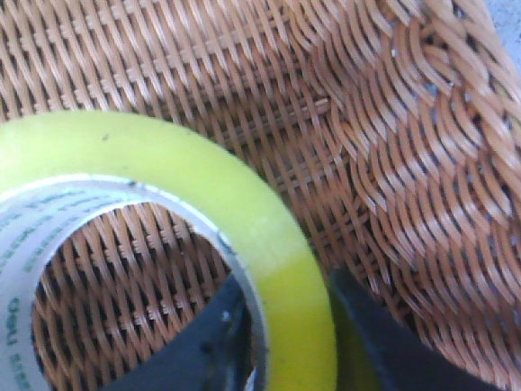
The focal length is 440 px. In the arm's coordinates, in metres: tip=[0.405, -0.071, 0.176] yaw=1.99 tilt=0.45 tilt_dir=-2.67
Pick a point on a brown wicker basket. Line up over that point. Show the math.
Brown wicker basket: at (382, 113)
Going straight down, the gripper lands at: (287, 324)
Error right in the picture ≈ 0.031 m
Error up in the picture ≈ 0.066 m
Picture right, in the arm's axes = (cos(yaw), sin(yaw)) = (cos(1.99), sin(1.99)) = (-0.407, 0.913)
Picture up, in the arm's axes = (-sin(yaw), cos(yaw)) = (-0.913, -0.407)
Move = error right × picture right + error up × picture up = 0.031 × (-0.407, 0.913) + 0.066 × (-0.913, -0.407) = (-0.073, 0.001) m
New position = tip + move = (0.405, -0.071) + (-0.073, 0.001) = (0.332, -0.070) m
Length of the move = √((-0.073)² + 0.001²) = 0.073 m
Lined up before moving (within 0.02 m)? 0.073 ≥ 0.02, so no
